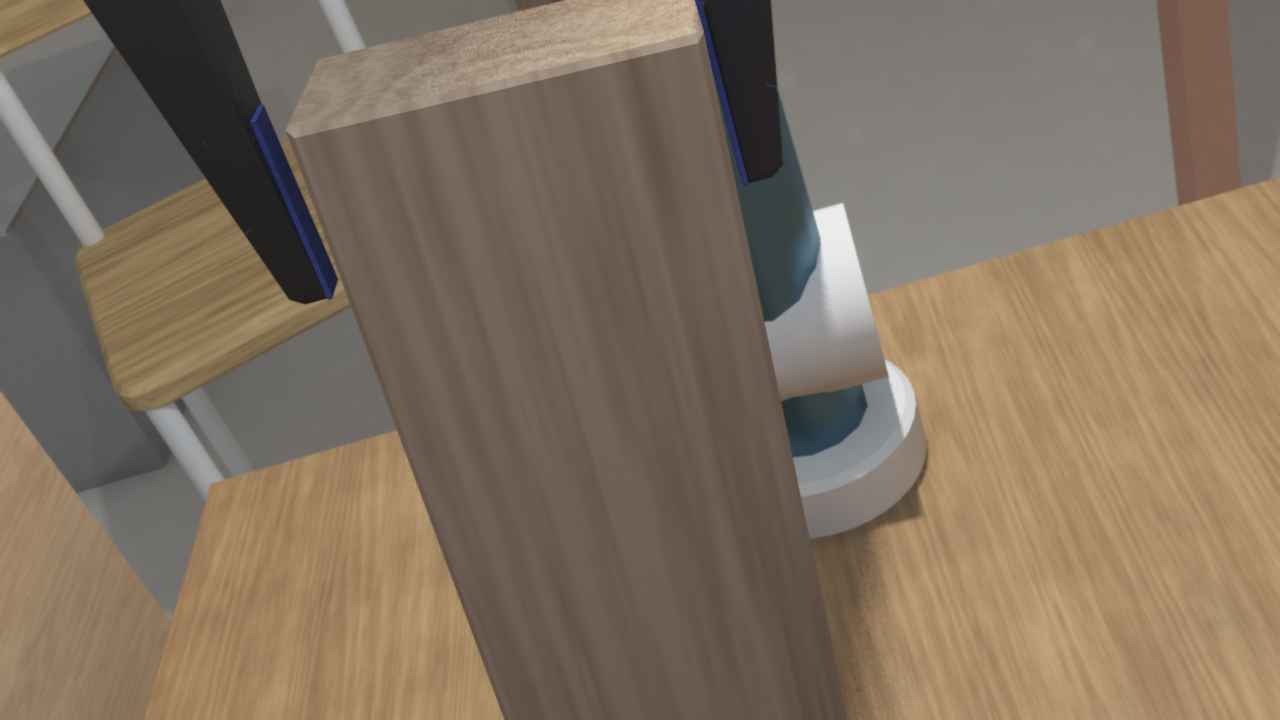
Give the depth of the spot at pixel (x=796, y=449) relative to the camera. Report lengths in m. The picture puts the spot at pixel (x=796, y=449) at a depth of 0.667 m.
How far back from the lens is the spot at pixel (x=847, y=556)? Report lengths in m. The distance from the camera to the spot at pixel (x=847, y=556) is 0.660 m.
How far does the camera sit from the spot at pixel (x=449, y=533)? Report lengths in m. From the lens, the spot at pixel (x=449, y=533) is about 0.221 m away.
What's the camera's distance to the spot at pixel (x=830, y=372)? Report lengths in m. The spot at pixel (x=830, y=372) appears at a camera distance of 0.630 m.
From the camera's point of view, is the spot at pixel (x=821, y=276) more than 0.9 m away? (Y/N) N
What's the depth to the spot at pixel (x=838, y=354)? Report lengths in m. The camera sees the spot at pixel (x=838, y=354) at a depth of 0.622 m.
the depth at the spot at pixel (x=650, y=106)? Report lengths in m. The spot at pixel (x=650, y=106) is at a depth of 0.188 m.
